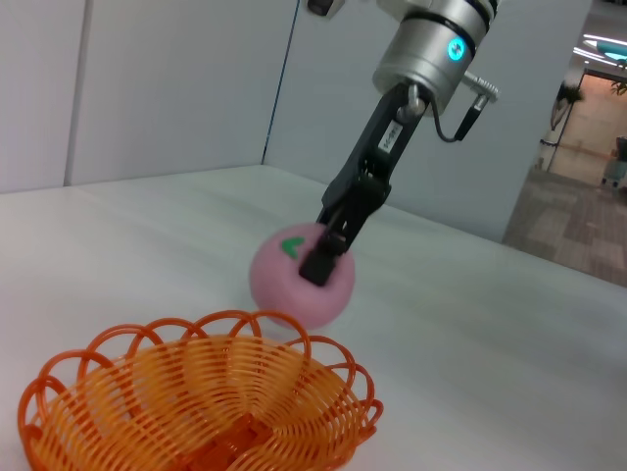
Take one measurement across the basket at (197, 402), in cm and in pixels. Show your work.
True size ≈ 15.9 cm
Opposite edges: (24, 390), (374, 390)
Size in pixels = 374 - 24 = 350 px
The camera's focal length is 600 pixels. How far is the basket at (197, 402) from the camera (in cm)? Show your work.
Depth = focal length × true size / size in pixels = 600 × 15.9 / 350 = 27.3 cm
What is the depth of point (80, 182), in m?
0.582
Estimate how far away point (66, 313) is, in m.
0.357
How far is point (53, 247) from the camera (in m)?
0.439
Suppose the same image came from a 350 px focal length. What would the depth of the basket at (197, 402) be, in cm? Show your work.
Depth = focal length × true size / size in pixels = 350 × 15.9 / 350 = 15.9 cm
